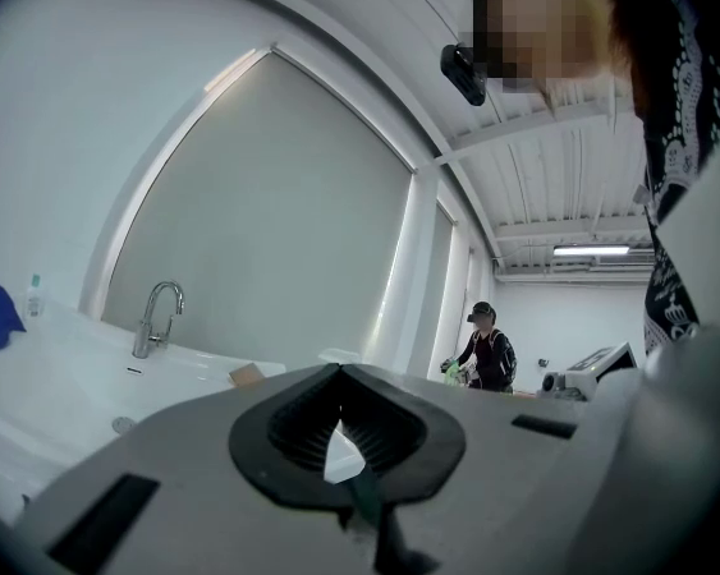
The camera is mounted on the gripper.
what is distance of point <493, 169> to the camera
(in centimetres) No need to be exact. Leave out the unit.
182
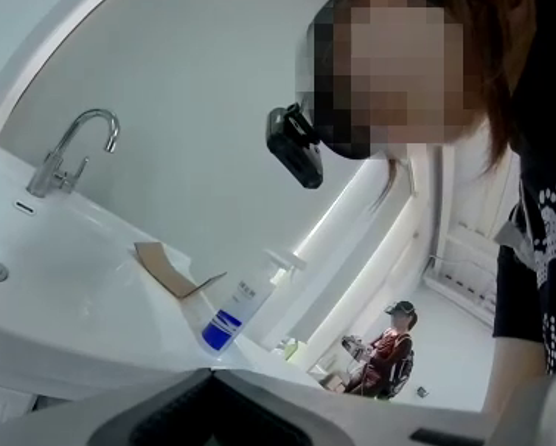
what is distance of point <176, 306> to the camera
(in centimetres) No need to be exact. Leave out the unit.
44
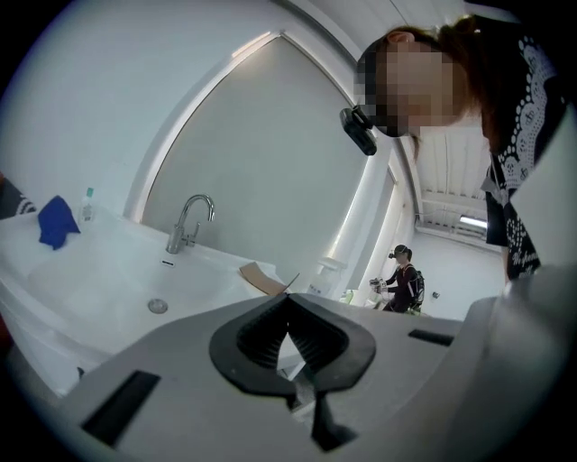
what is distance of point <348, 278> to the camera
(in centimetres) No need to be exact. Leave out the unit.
140
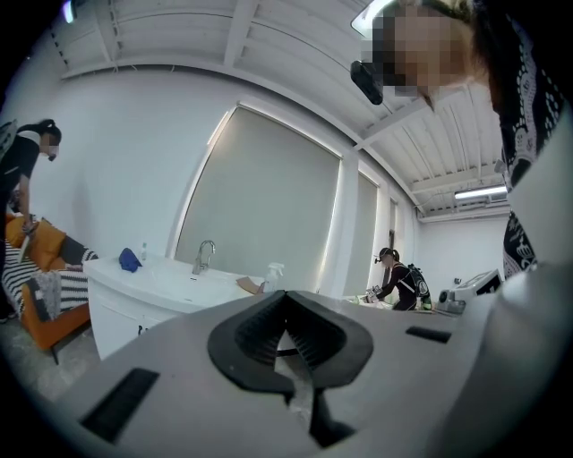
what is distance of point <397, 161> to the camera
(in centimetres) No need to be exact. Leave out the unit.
197
